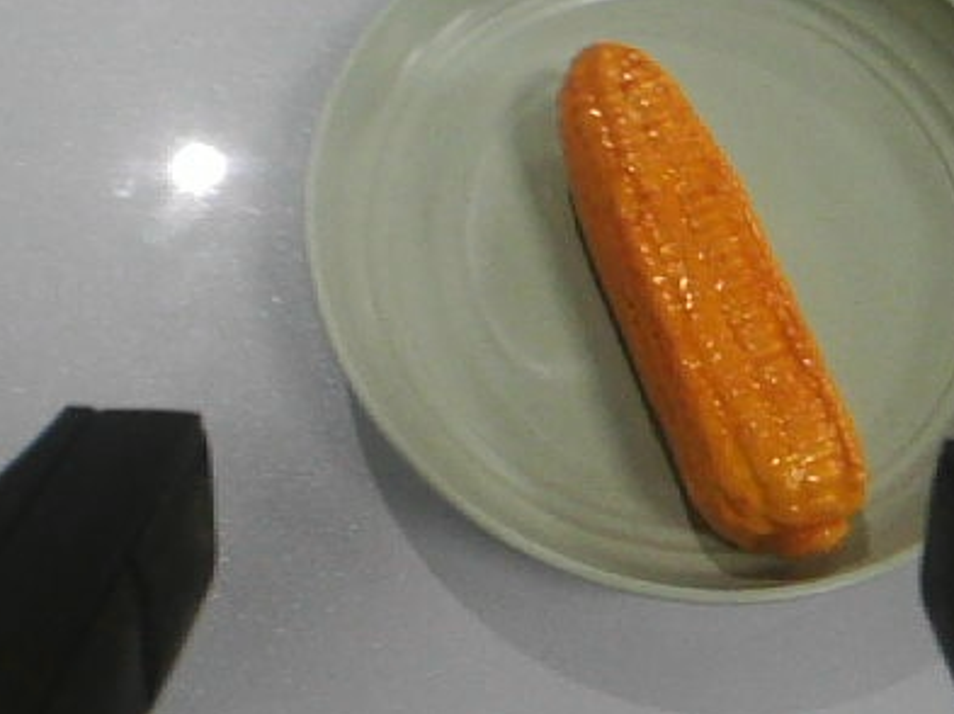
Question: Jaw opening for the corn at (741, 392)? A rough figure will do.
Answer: Looks like 4 cm.

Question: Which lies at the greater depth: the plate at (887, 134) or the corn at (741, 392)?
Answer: The plate, it's more distant.

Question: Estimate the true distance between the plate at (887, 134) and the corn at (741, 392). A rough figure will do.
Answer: They're about 11 cm apart.

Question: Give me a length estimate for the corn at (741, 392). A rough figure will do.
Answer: Roughly 13 cm.

